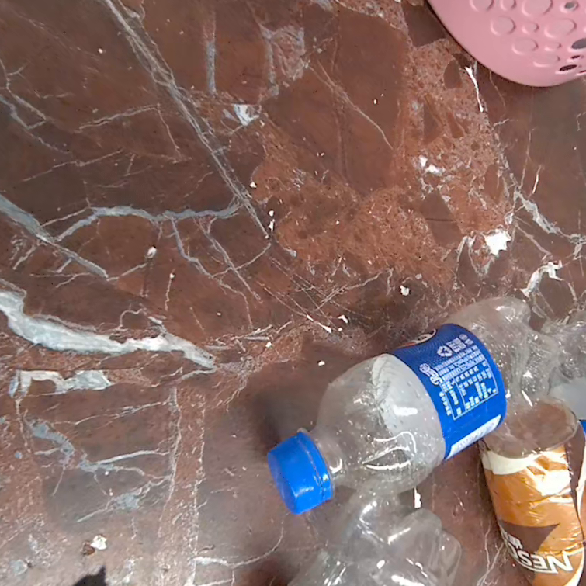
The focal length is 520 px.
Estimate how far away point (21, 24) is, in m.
0.215
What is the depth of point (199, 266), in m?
0.247
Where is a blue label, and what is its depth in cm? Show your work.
Position in the image: (450, 360)
Opposite edges: (430, 335), (484, 434)
Span in the image = √((484 - 430)² + (434 - 335)²) = 113 px
Physical span ≈ 5.2 cm
Distance = focal length · physical span / span in the image = 520 · 5.2 / 113 = 23.9 cm
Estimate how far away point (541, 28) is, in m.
0.276
